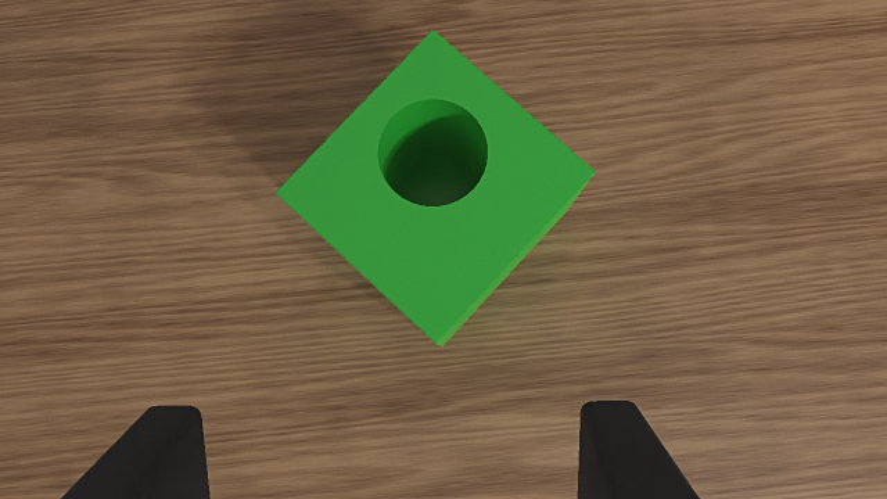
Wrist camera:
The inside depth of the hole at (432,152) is 73 millimetres.
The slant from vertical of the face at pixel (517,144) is 90 deg.
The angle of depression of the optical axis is 82 deg.
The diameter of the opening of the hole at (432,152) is 37 millimetres.
